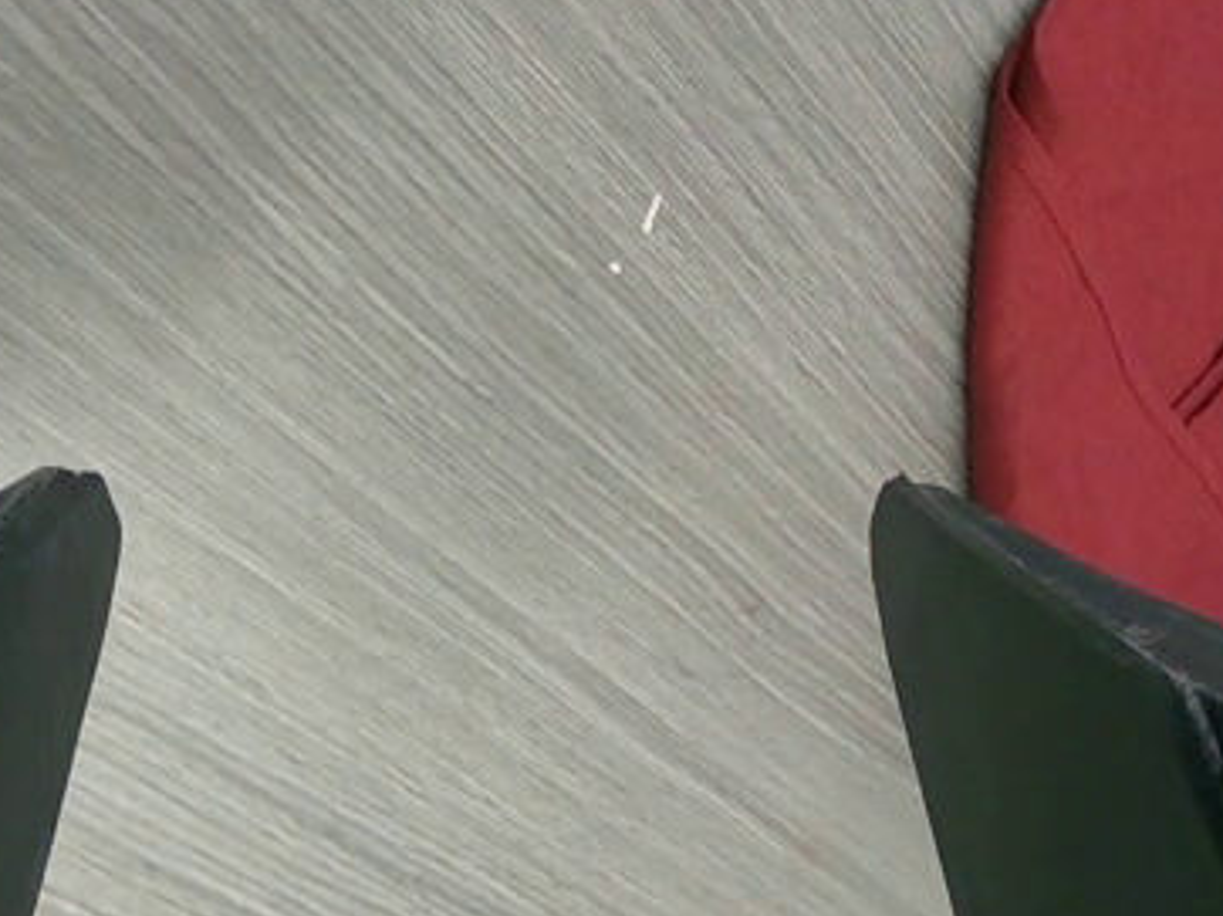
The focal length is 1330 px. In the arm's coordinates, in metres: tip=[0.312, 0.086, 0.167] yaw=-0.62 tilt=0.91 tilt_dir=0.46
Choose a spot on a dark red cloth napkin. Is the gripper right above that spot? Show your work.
Dark red cloth napkin: pixel (1204, 221)
Where the gripper would land: (119, 356)
Offset right in the picture: about 0.378 m
Offset up in the picture: about 0.027 m
Picture right, in the arm's axes = (cos(yaw), sin(yaw)) = (cos(-0.62), sin(-0.62)) = (0.814, -0.581)
Picture up, in the arm's axes = (-sin(yaw), cos(yaw)) = (0.581, 0.814)
Move = offset right * picture right + offset up * picture up = 0.378 * (0.814, -0.581) + 0.027 * (0.581, 0.814) = (0.323, -0.198) m
New position = tip + move = (0.312, 0.086) + (0.323, -0.198) = (0.635, -0.112) m
Distance to move = sqrt(0.323^2 + (-0.198)^2) = 0.379 m
Lined up (within 0.02 m)? 0.379 >= 0.02, so no
